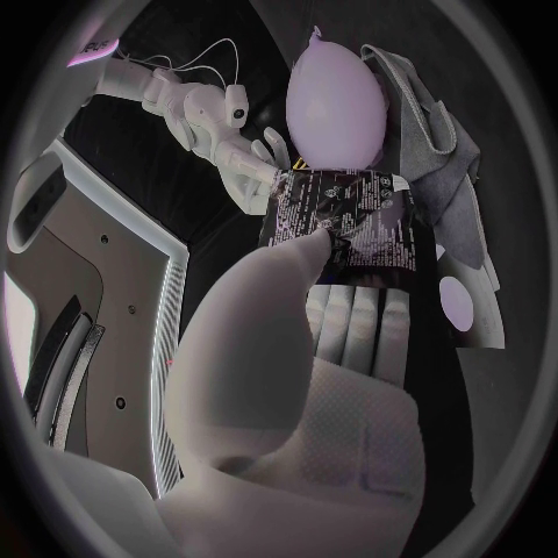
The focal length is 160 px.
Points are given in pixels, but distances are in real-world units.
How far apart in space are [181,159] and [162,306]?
102.8cm

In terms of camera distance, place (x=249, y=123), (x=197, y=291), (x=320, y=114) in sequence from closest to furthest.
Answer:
(x=320, y=114) → (x=249, y=123) → (x=197, y=291)

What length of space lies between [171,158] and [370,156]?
1.440m

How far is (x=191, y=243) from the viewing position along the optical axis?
1599 mm

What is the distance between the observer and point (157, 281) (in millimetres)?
1201

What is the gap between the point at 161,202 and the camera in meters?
1.202

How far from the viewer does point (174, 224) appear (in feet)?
4.643

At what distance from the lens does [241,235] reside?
1.150 meters

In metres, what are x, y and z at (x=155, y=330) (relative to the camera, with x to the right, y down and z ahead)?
(-1.067, 0.353, 1.070)

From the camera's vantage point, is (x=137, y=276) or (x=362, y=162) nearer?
(x=362, y=162)

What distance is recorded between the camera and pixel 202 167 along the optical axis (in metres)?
1.115

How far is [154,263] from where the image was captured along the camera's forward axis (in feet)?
3.971

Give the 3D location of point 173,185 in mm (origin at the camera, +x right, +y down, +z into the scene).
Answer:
(-956, -674, 1133)

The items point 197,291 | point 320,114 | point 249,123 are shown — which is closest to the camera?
point 320,114

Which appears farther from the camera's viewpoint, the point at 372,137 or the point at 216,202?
the point at 216,202

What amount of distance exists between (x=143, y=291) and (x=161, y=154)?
93.5 cm

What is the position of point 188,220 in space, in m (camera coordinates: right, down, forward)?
(-0.941, -0.486, 1.423)

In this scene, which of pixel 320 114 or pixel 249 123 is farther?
pixel 249 123

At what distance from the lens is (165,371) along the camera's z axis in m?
1.024

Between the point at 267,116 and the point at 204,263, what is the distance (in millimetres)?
1138

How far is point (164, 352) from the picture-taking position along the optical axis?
107.8 cm

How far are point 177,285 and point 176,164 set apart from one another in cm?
89.8

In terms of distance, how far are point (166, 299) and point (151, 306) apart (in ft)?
0.517
